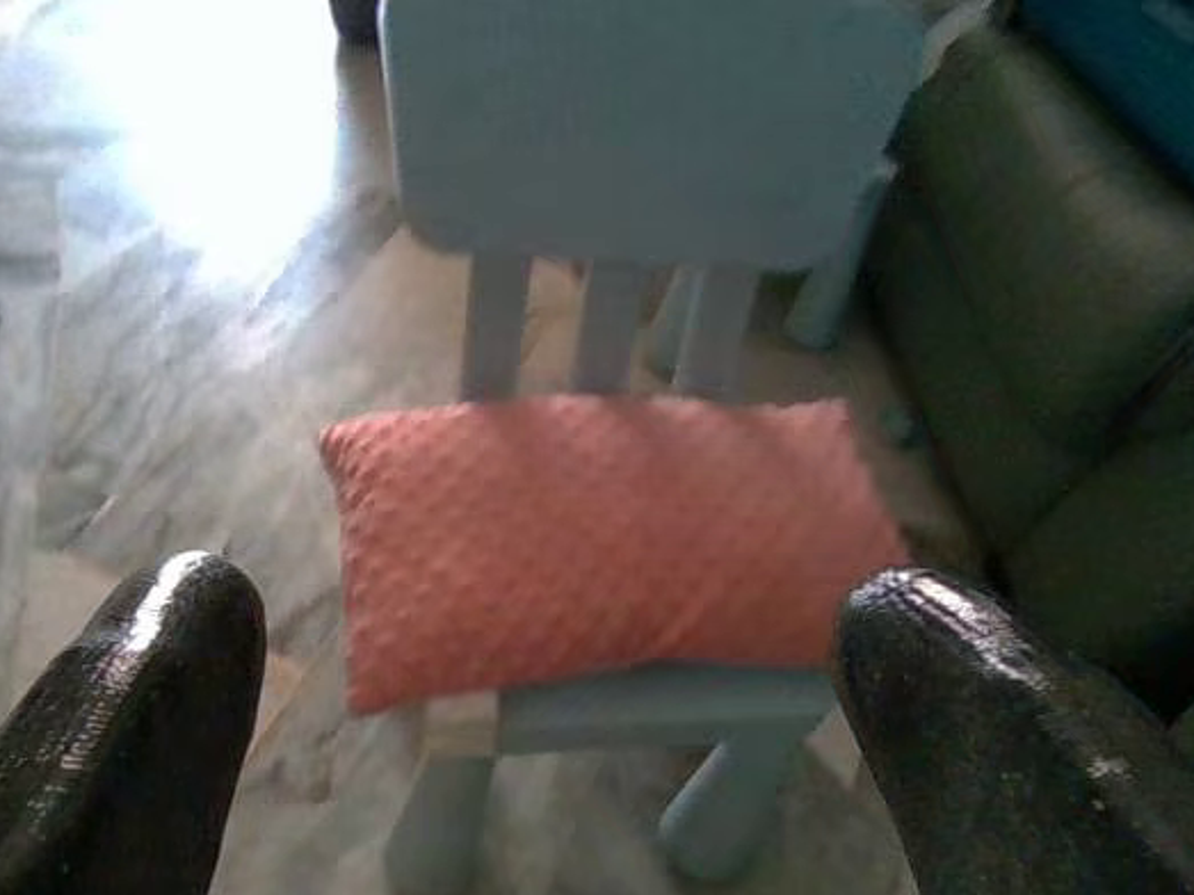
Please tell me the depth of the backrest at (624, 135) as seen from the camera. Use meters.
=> 0.639 meters from the camera.
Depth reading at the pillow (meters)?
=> 0.643 meters from the camera.
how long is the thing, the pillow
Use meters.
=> 0.404 meters end to end.
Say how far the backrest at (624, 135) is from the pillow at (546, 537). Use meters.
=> My estimate is 0.282 meters.
